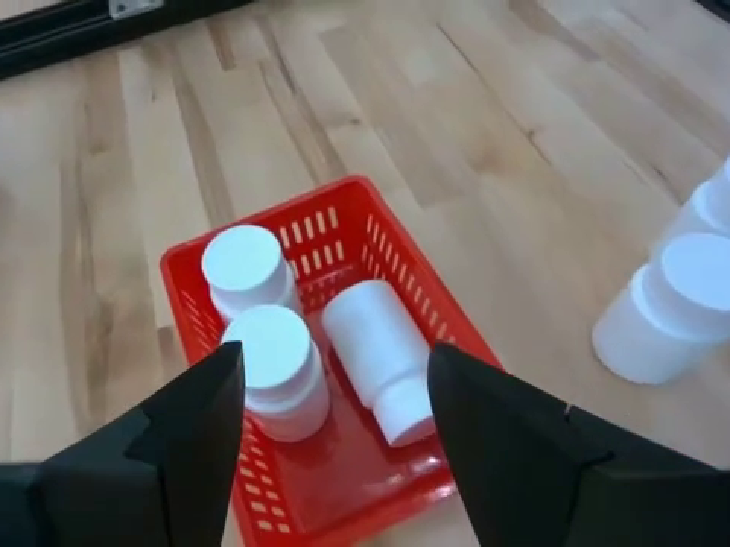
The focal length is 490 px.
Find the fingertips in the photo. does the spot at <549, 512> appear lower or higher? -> In the photo, the spot at <549, 512> appears lower than the fingertips.
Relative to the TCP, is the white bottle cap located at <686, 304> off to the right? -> Yes
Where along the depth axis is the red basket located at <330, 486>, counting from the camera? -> Somewhere near 22.7 centimeters.
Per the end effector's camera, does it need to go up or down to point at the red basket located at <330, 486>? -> Down, in the camera frame.
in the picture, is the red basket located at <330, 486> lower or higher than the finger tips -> The red basket located at <330, 486> is lower in the picture.
